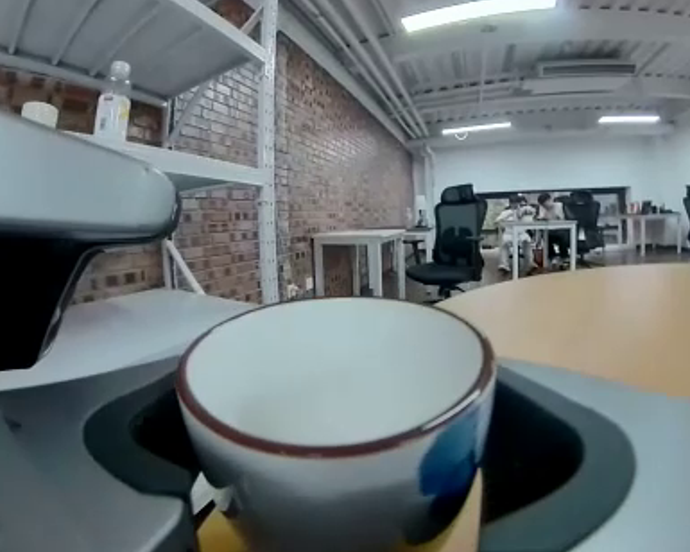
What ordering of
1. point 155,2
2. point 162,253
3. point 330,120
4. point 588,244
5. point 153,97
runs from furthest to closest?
point 588,244 > point 330,120 > point 162,253 > point 153,97 > point 155,2

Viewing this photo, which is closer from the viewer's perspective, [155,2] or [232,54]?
[155,2]

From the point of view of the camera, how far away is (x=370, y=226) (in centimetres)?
308.0

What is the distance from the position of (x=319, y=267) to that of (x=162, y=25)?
1.75 meters

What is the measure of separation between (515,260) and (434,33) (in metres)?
2.48

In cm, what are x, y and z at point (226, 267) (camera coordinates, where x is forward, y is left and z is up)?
(134.3, 61.0, 2.8)

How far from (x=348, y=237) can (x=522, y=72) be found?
3222mm

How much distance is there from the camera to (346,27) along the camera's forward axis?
5.032ft

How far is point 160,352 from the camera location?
0.49 metres

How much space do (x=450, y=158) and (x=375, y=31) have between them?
8.338 ft

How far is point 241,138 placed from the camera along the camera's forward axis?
4.292ft

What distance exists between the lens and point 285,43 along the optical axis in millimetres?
1450

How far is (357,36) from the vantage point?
206.7 centimetres

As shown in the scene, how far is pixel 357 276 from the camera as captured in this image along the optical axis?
2692 millimetres

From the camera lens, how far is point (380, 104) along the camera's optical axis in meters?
3.17

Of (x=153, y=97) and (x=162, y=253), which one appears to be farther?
(x=162, y=253)

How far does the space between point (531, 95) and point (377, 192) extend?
259.1 centimetres

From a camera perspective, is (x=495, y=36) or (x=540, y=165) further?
(x=540, y=165)

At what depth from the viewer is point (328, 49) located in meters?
1.93

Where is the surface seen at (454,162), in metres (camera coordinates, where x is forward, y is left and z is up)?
(3.974, -1.822, 1.833)

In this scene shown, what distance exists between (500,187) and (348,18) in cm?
335.9

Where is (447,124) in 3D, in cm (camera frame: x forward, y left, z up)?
(376.5, -168.8, 242.4)

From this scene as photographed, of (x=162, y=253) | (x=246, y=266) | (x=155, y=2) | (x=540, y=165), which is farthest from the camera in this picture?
(x=540, y=165)
